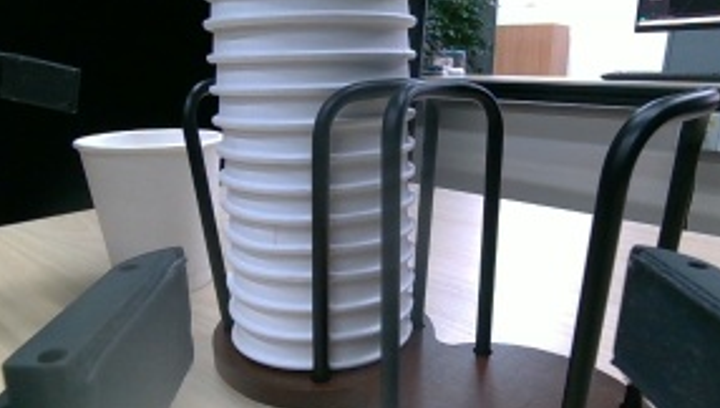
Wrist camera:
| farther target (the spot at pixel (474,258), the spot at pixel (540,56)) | The spot at pixel (540,56). |
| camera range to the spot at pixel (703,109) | 0.13 meters. |
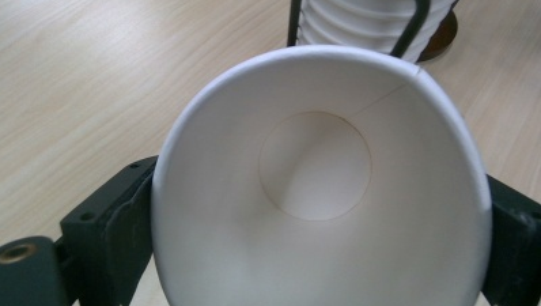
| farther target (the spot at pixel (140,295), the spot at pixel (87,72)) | The spot at pixel (87,72). |
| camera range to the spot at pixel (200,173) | 0.09 meters. |
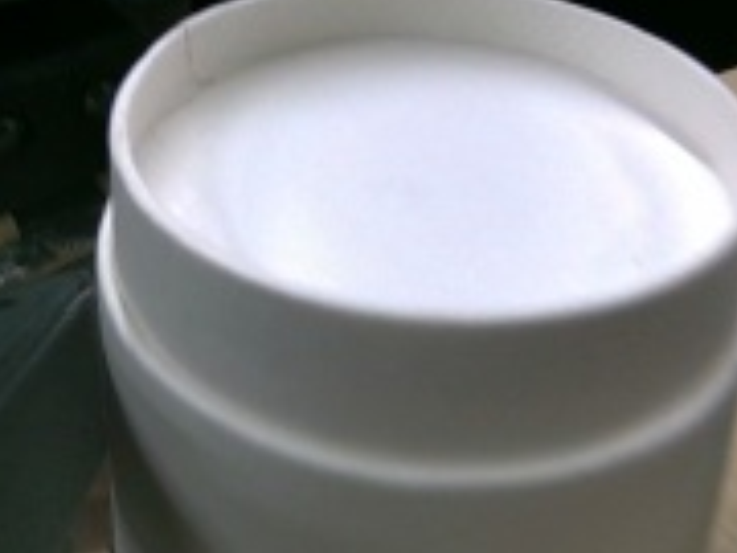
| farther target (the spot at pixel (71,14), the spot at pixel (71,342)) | The spot at pixel (71,14). |
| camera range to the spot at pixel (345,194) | 0.08 meters. |
